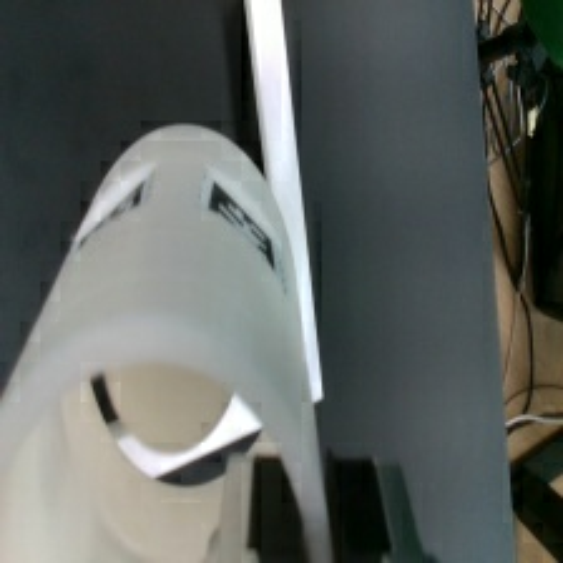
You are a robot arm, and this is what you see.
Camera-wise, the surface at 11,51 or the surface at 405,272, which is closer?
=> the surface at 11,51
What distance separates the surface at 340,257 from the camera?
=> around 324 mm
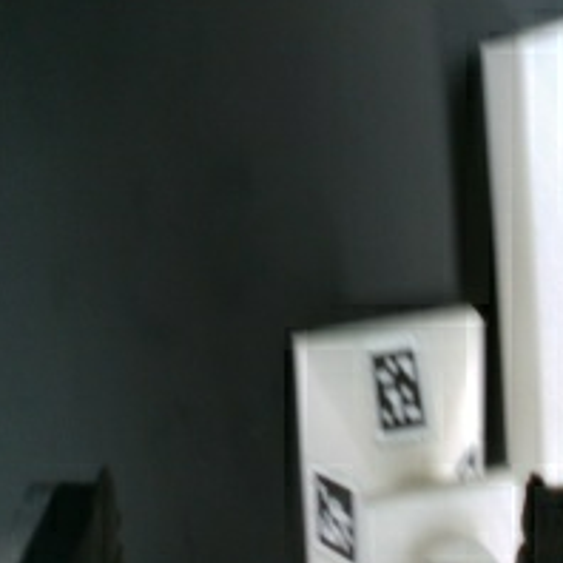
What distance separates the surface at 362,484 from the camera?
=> around 205 mm
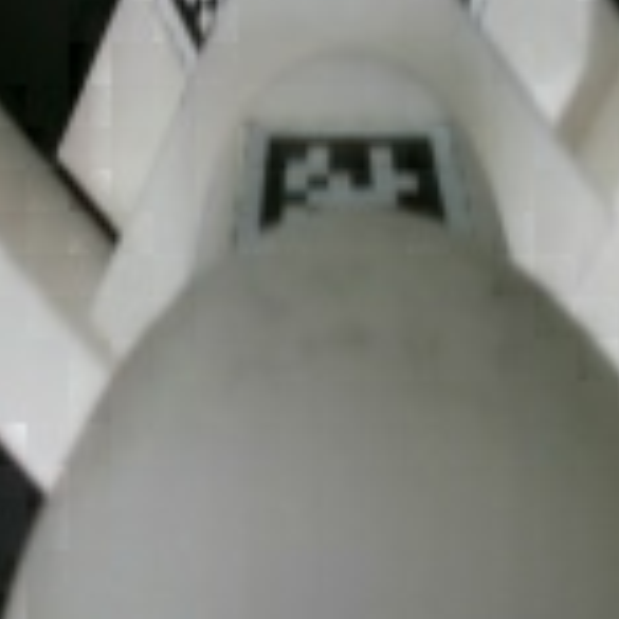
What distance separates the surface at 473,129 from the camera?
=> around 121 mm
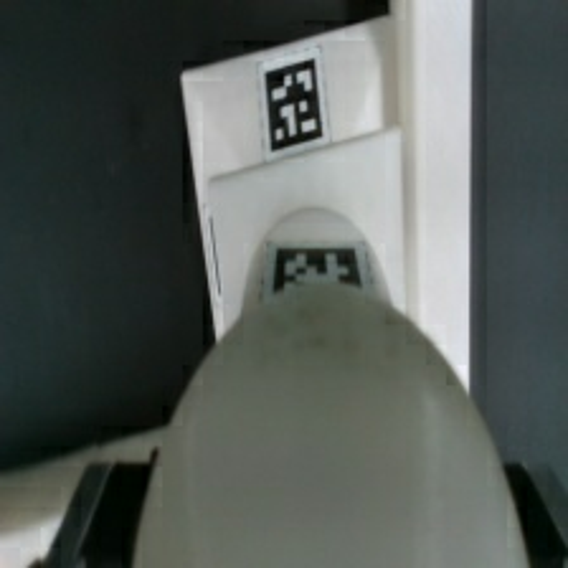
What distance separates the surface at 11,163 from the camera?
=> around 173 mm
